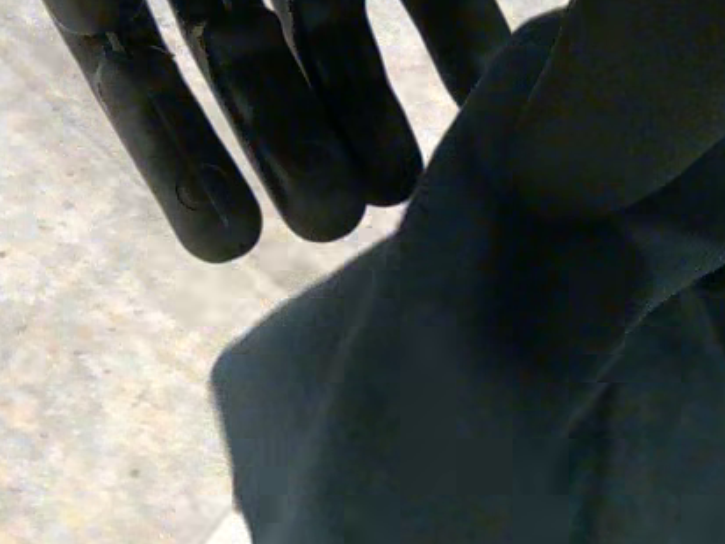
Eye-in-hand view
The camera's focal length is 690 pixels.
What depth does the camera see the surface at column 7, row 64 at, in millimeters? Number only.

599

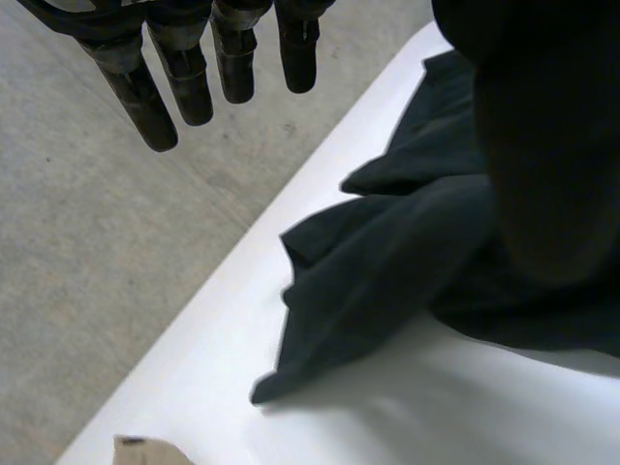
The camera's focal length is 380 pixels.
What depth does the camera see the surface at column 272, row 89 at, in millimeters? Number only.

746

